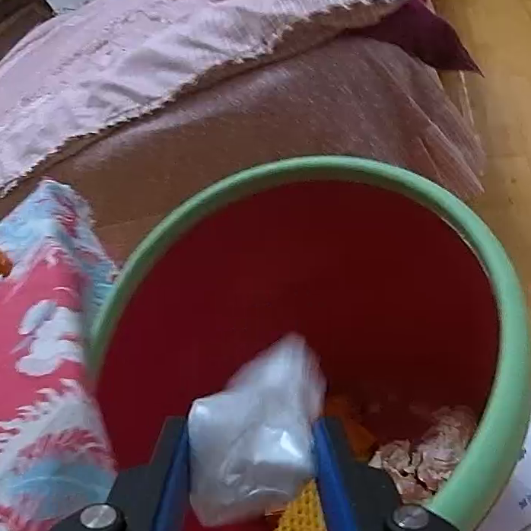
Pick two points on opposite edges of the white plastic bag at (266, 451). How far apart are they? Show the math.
Real span: about 3.2 cm
Endpoints: (223, 392), (297, 493)
Span in the image = sqrt((297 - 223)^2 + (493 - 392)^2) = 125 px
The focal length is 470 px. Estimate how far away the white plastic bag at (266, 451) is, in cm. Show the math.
Depth = focal length * real span / span in the image = 470 * 3.2 / 125 = 12.0 cm
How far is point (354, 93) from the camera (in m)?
0.547
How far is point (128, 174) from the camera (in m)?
0.750
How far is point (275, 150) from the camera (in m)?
0.631
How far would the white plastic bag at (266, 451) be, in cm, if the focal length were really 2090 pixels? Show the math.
Depth = focal length * real span / span in the image = 2090 * 3.2 / 125 = 53.5 cm
